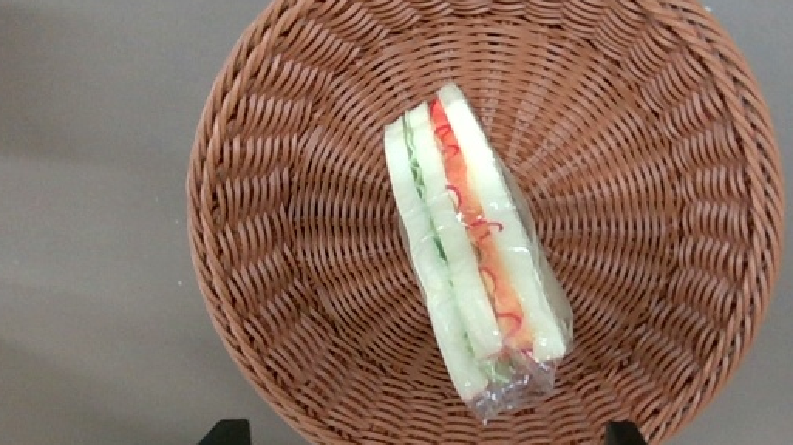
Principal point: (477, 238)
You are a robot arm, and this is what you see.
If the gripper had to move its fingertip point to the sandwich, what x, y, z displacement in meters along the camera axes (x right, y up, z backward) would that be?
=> (0.011, 0.046, -0.081)
